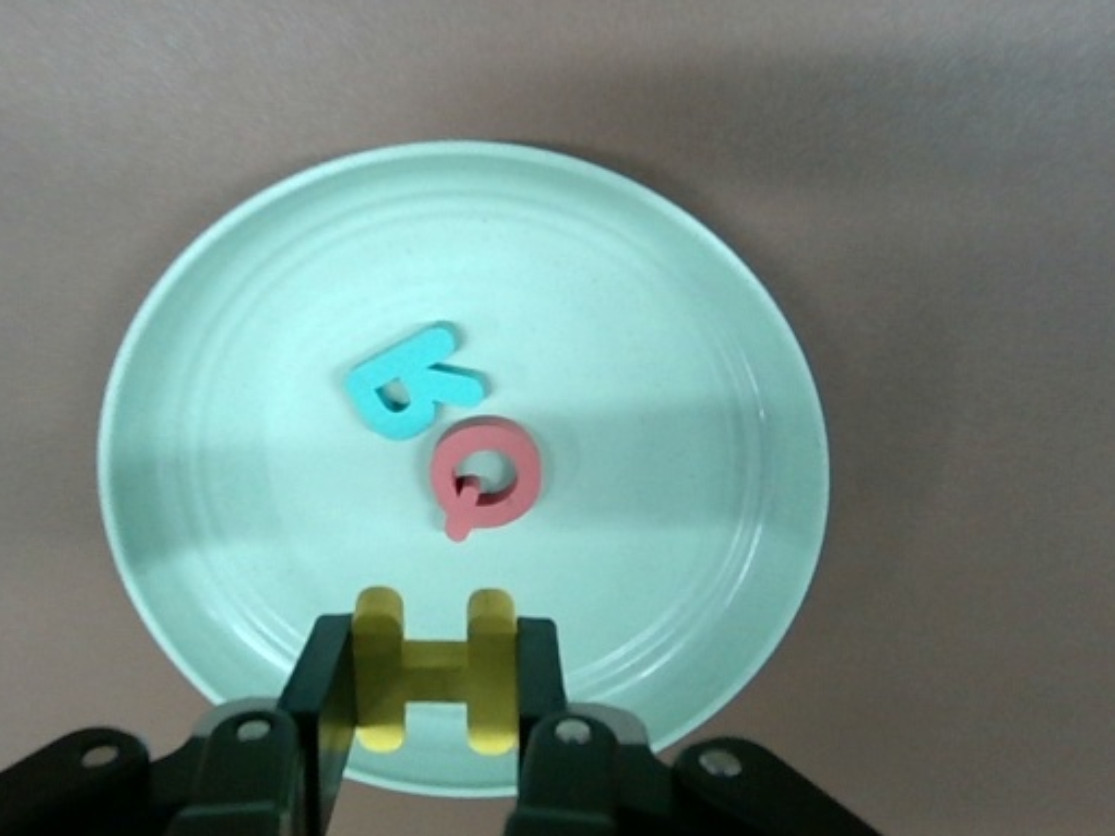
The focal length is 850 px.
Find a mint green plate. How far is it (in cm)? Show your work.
Pixel: (618, 330)
Edges: (106, 396), (827, 470)
Size in pixels = √((827 − 106)² + (470 − 396)²) = 725 px
True size ≈ 19.2 cm
Distance = focal length × true size / size in pixels = 850 × 19.2 / 725 = 22.5 cm
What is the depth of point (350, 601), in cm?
26.8
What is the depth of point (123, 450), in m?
0.232
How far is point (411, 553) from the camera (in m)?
0.262
